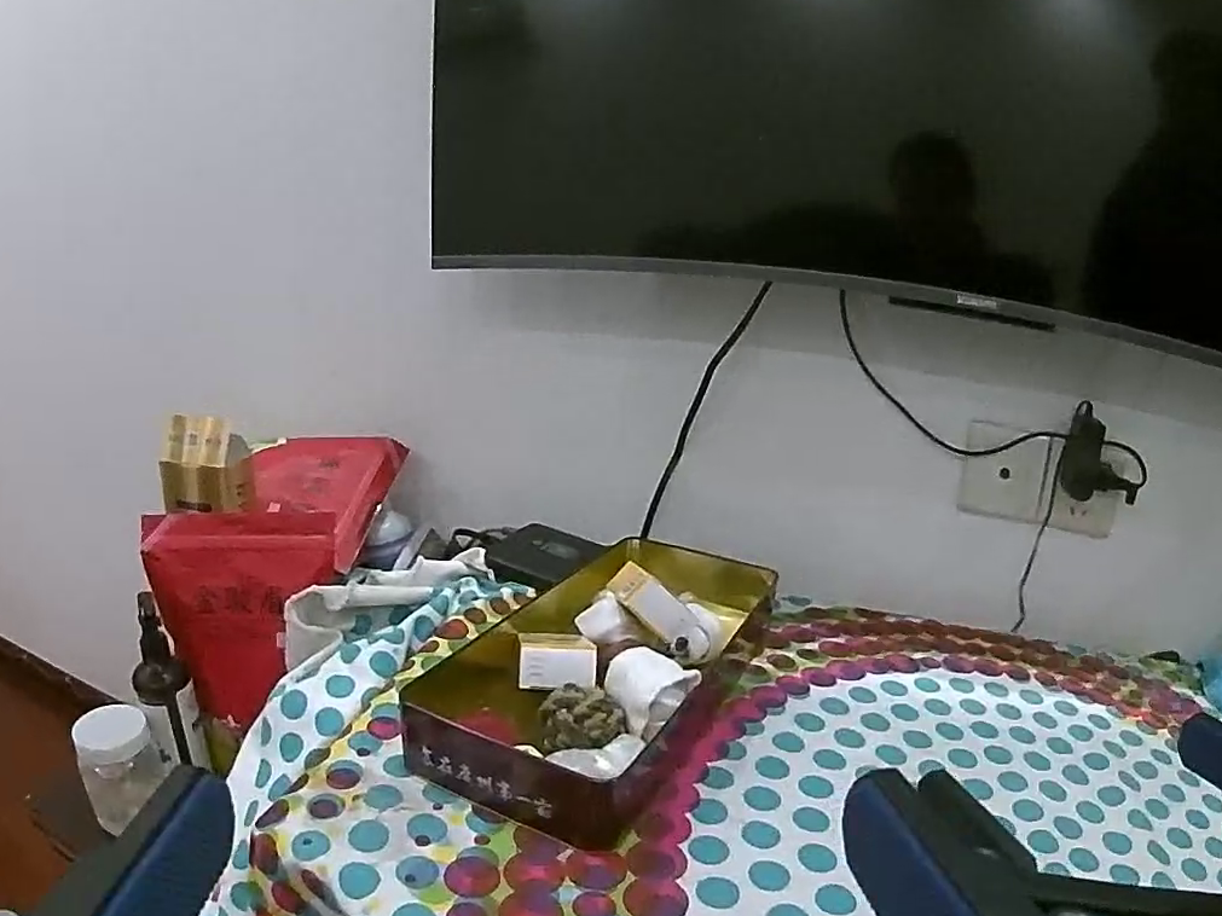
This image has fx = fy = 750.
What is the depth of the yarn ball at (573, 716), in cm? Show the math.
Physical size ~ 5.2 cm
Opposite edges: (540, 721), (623, 711)
Size in the image = sqrt((623 - 540)**2 + (721 - 711)**2) = 84 px
Depth = focal length * physical size / size in the image = 750 * 5.2 / 84 = 46.4 cm
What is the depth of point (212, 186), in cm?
81.9
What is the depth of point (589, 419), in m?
0.75
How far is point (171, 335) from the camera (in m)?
0.93
